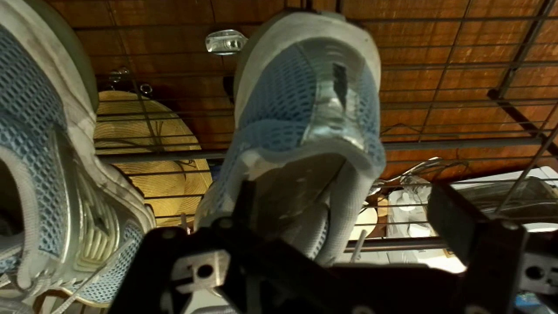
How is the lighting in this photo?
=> Dim and uneven
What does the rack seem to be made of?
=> Dark metal wire
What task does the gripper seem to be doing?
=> It seems to be picking up or placing a shoe on a wire rack.
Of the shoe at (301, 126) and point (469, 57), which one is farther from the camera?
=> Point (469, 57)
